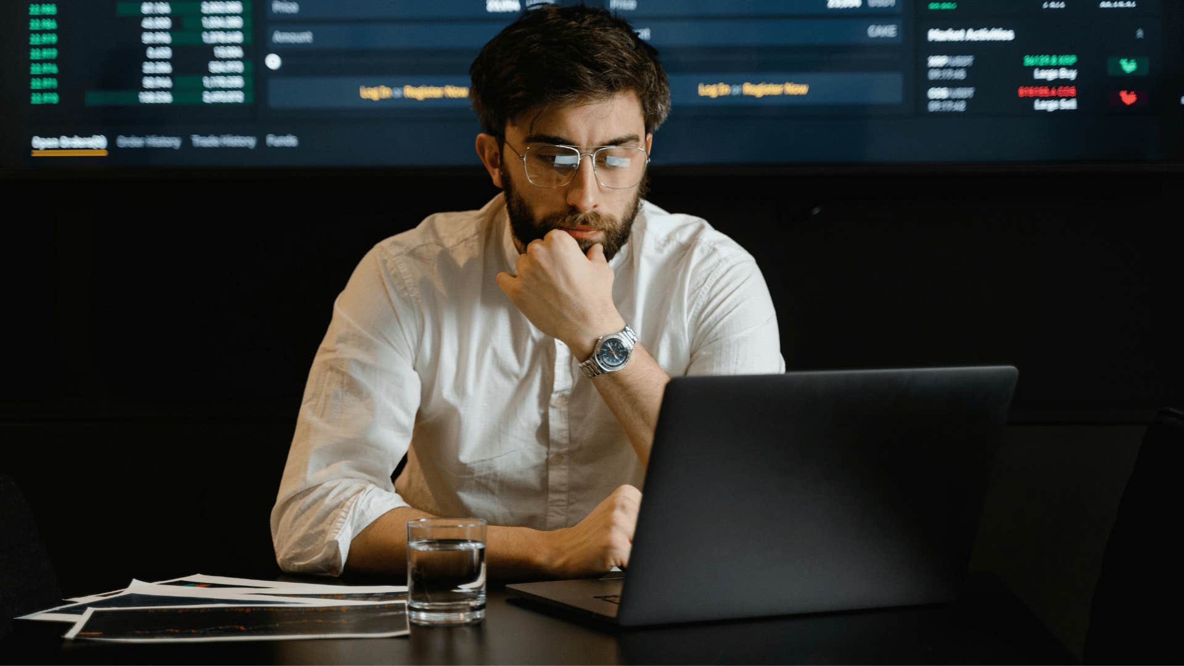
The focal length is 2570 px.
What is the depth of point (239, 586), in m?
2.568
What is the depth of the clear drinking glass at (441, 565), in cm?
241.1
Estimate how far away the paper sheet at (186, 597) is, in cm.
249.3
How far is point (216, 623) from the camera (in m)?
2.397
